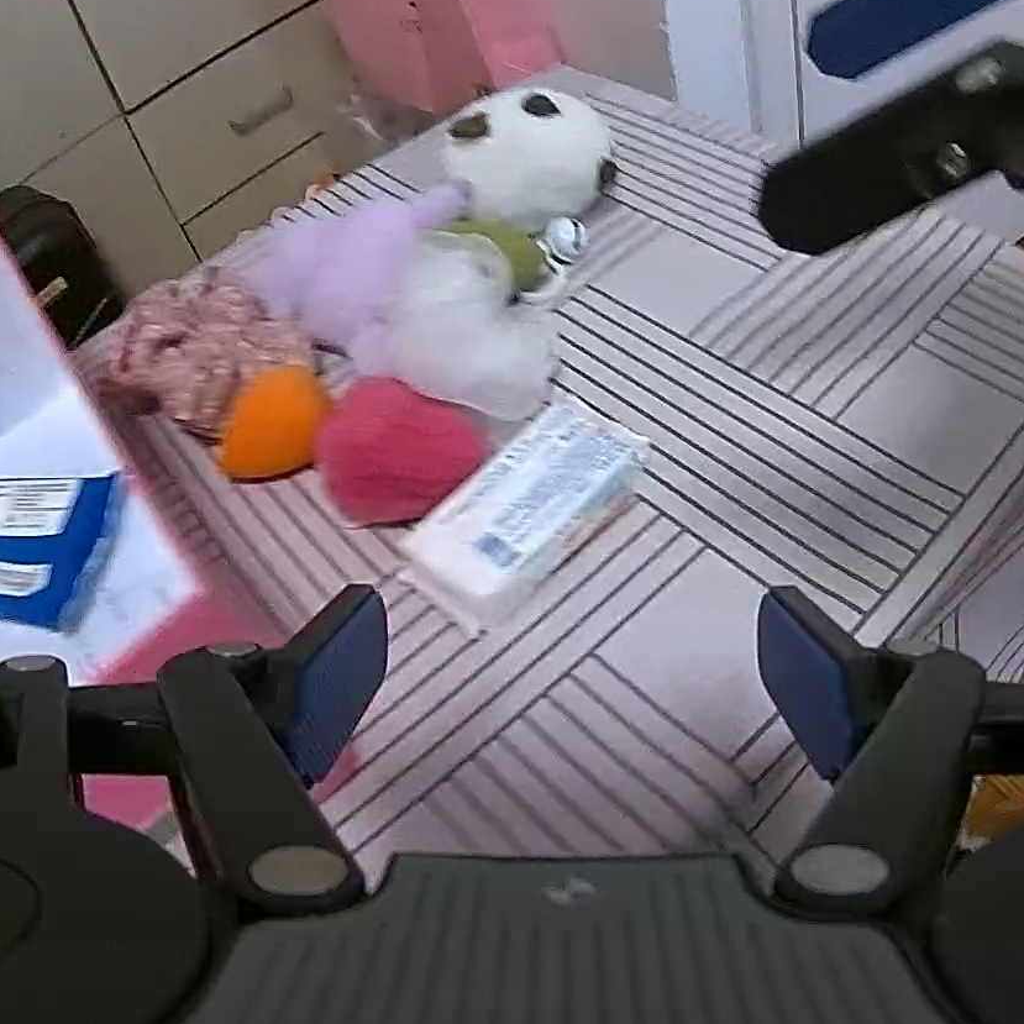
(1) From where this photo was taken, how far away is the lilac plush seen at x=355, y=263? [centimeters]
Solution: 39.5 centimeters.
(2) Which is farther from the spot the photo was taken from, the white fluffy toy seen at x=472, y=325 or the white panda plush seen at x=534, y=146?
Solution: The white panda plush.
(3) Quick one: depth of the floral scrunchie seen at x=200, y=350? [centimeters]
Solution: 37.1 centimeters.
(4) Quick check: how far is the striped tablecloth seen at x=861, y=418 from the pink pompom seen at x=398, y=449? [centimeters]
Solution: 17.0 centimeters.
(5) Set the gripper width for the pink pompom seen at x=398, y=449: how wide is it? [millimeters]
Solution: 55 millimeters.
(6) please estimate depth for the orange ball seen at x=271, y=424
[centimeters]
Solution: 34.6 centimeters.
